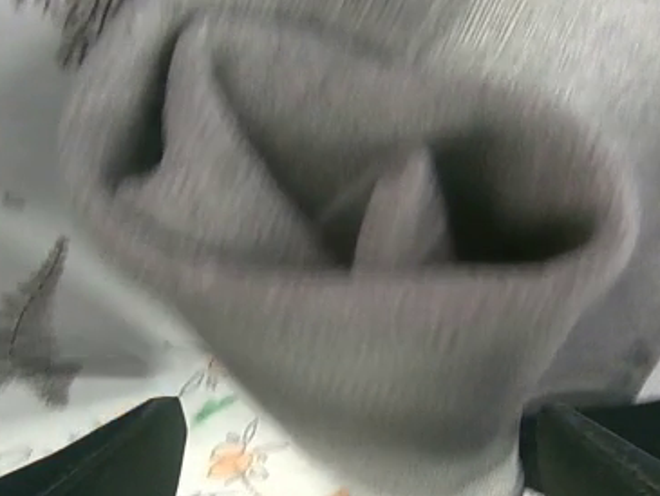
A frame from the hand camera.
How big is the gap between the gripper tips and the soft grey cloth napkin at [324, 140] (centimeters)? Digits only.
6.2
